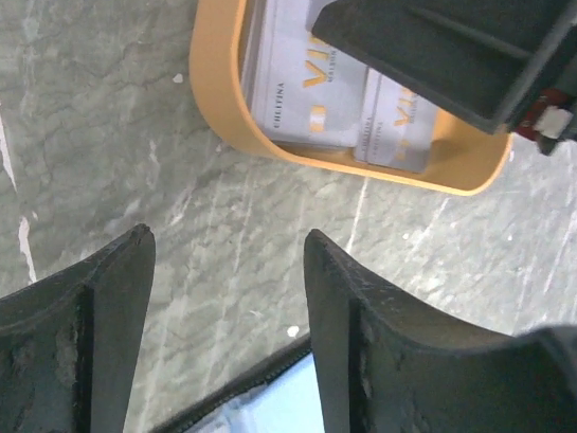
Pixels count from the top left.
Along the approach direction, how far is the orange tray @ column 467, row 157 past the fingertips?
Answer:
95 mm or so.
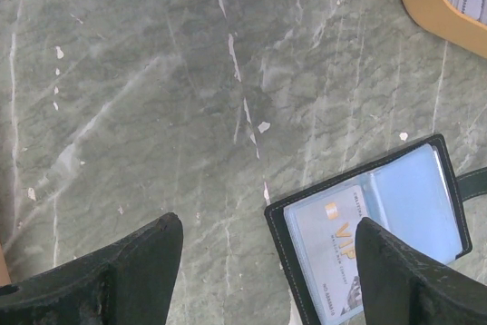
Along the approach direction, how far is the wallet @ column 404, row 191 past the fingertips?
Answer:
97 mm or so.
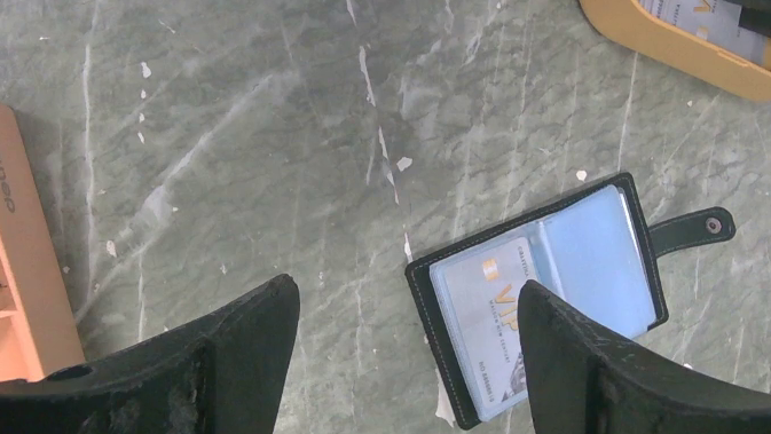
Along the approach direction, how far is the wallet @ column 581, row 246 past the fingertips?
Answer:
96 mm or so.
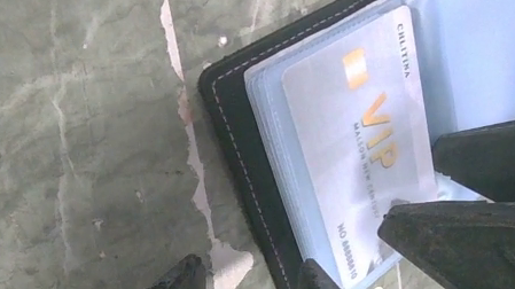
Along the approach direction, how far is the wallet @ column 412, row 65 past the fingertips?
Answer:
61 mm or so.
